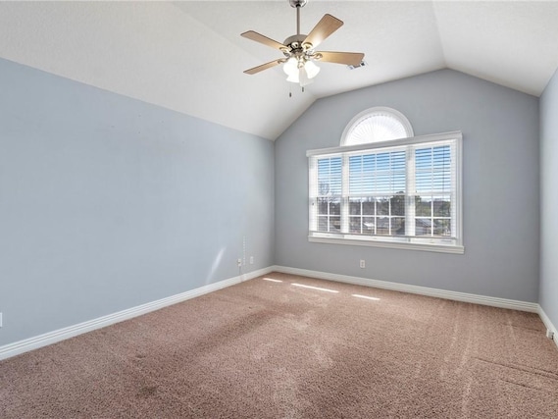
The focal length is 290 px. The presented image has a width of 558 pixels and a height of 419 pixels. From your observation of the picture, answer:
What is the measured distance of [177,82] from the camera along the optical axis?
3438 mm

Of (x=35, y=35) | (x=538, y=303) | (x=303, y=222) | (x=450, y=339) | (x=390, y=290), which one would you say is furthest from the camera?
(x=303, y=222)

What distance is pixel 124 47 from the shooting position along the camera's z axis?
2804 mm

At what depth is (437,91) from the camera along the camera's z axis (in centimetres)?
403

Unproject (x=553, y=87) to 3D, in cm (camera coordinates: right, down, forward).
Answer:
(261, -116, 285)

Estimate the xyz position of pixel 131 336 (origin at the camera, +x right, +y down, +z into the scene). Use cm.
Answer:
(-145, 125, 287)

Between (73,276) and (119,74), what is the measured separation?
82.3 inches

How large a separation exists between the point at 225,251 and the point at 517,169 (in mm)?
3996

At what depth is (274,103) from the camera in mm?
4624

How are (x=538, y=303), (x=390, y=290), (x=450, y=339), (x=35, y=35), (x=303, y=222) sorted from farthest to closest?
(x=303, y=222) > (x=390, y=290) > (x=538, y=303) > (x=450, y=339) > (x=35, y=35)

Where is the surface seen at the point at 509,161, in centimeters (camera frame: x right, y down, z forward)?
(278, -58, 359)

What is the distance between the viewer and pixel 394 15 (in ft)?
9.00

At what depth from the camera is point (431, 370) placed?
2295 mm

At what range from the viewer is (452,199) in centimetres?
396

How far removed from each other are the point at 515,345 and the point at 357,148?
3084 millimetres

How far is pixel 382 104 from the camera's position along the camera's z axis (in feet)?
14.5

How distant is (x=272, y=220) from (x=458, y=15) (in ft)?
12.9

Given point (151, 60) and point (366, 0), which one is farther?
point (151, 60)

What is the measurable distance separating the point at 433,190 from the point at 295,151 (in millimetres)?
2356

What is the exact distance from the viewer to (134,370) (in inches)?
89.4

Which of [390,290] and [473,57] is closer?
[473,57]

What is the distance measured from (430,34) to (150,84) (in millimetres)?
3056

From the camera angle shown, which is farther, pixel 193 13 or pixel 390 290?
pixel 390 290
